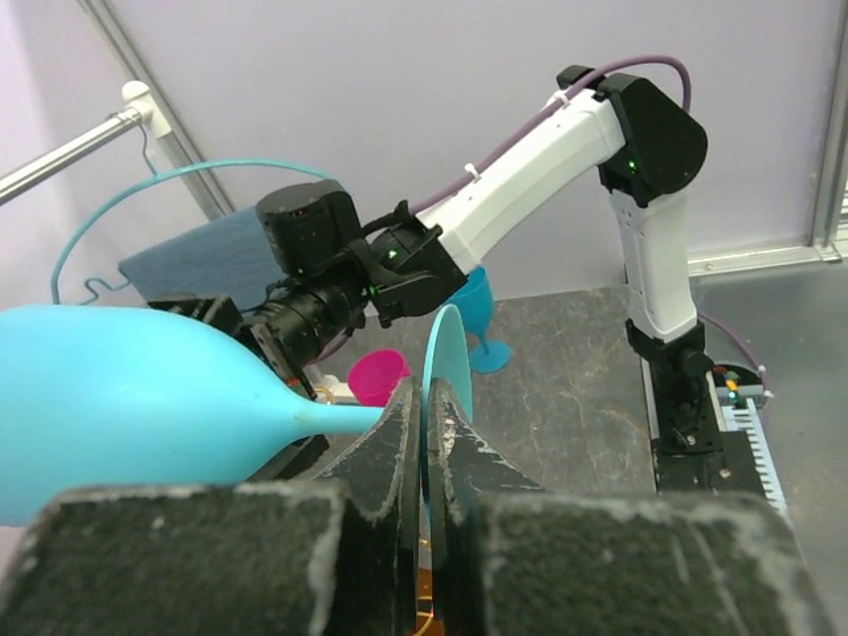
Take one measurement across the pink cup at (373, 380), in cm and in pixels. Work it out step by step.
Physical size ≈ 8.2 cm
Endpoints: (357, 397), (400, 354)
Size in pixels = √((400 - 357)² + (397 - 354)²) = 61 px
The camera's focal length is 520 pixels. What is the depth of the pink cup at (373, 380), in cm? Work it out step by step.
Depth = focal length × physical size / size in pixels = 520 × 8.2 / 61 = 69.9 cm
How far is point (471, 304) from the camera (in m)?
0.768
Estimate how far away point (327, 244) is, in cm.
39.0
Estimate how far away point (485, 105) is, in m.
0.803
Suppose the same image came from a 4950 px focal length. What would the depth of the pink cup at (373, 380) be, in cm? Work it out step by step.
Depth = focal length × physical size / size in pixels = 4950 × 8.2 / 61 = 665.4 cm
